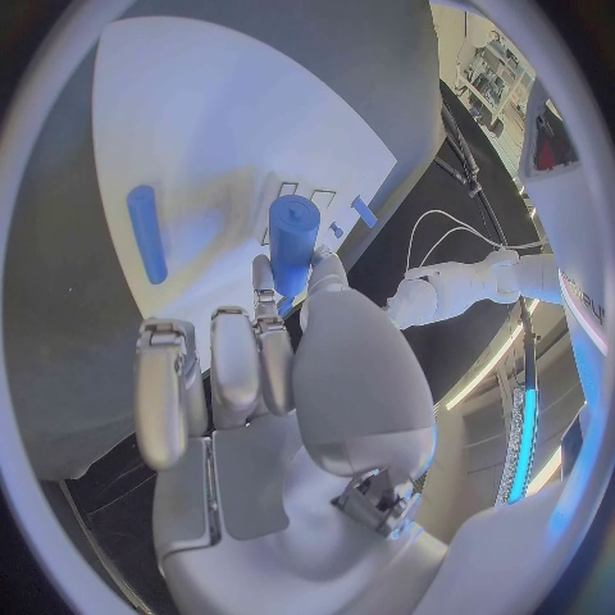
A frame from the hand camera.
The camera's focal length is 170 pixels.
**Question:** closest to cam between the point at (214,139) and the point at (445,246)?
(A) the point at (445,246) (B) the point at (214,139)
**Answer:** B

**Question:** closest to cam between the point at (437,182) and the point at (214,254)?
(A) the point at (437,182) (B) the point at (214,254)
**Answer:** B

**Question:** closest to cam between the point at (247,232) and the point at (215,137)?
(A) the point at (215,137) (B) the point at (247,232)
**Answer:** A

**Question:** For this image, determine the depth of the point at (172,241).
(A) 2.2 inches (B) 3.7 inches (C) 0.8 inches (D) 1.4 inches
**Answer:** B

